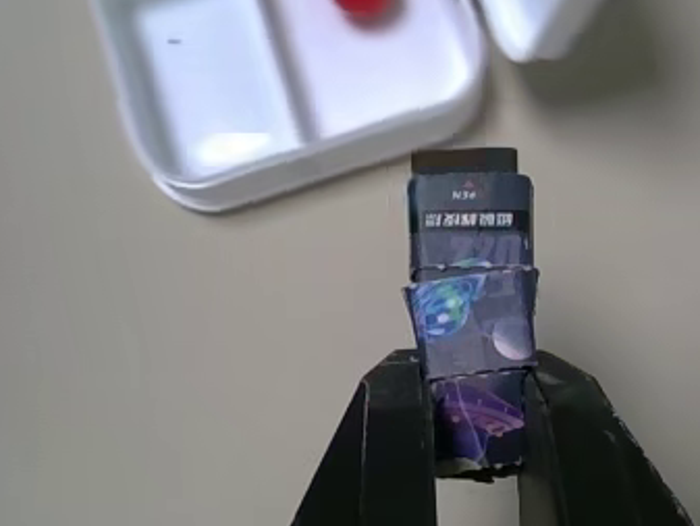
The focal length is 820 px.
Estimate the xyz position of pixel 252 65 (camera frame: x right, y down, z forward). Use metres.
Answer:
(-0.024, -0.049, 0.213)

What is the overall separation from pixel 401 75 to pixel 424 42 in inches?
0.41

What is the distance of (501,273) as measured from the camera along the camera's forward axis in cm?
10.4

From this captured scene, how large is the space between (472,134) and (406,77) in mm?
22

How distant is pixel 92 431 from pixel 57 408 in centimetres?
1.0

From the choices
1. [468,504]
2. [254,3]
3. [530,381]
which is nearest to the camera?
[530,381]

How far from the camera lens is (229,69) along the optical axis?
0.700 ft

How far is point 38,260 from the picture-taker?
20.9 cm

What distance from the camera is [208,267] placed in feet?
0.673

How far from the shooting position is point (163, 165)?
20.6 cm

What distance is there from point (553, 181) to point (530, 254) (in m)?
0.101

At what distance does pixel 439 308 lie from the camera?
104mm

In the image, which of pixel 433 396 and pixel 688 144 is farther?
pixel 688 144

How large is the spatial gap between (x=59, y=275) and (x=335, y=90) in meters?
0.082

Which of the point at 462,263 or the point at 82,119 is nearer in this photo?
the point at 462,263

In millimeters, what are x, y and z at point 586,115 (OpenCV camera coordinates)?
(60, -37, 206)

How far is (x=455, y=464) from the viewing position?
0.102 m

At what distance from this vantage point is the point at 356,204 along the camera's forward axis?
0.676 feet

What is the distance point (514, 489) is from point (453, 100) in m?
0.094

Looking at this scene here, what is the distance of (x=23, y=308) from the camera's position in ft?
0.677

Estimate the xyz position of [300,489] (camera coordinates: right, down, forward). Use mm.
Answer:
(-12, 53, 190)

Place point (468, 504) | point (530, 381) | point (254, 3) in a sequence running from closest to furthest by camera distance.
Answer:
1. point (530, 381)
2. point (468, 504)
3. point (254, 3)

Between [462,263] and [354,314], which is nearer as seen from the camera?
[462,263]
